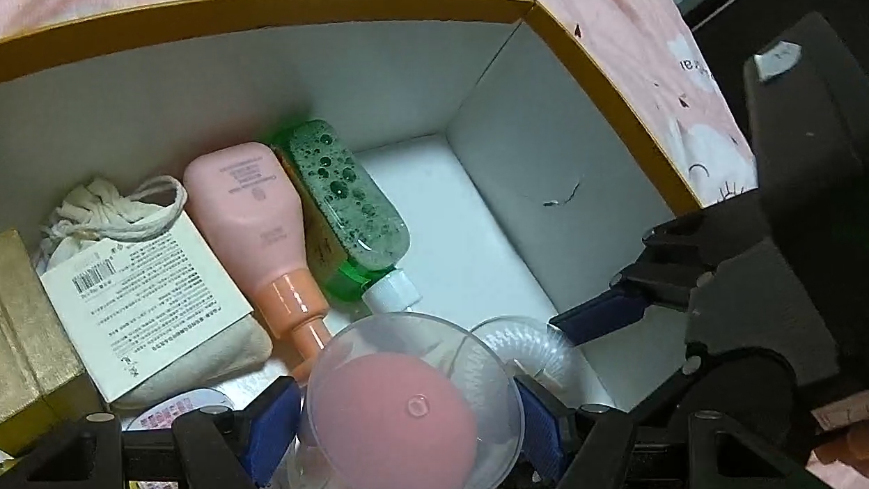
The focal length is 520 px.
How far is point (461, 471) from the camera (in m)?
0.123
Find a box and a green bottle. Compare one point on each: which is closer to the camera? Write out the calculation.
Box: at (17, 371), depth ≈ 11.7 cm
Green bottle: at (358, 236), depth ≈ 21.6 cm
Compare the depths: 11.7 < 21.6
Answer: box
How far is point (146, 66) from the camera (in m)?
0.148
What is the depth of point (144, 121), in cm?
17.0
